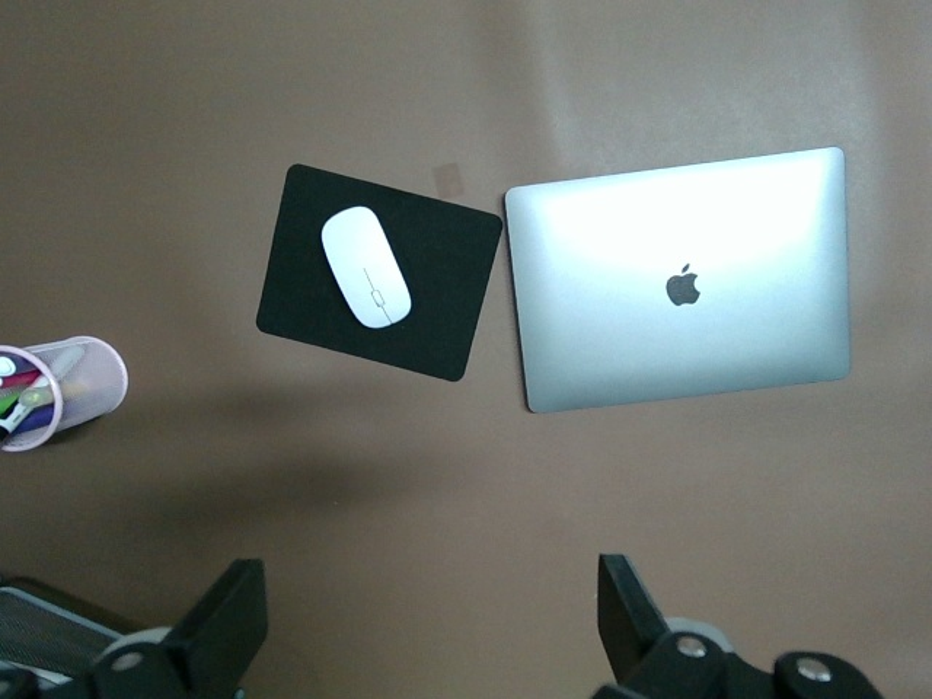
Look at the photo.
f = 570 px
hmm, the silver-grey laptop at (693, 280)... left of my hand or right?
right
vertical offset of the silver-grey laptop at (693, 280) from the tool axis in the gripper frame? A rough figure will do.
4in up
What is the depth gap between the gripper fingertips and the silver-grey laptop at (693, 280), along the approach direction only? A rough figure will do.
14in
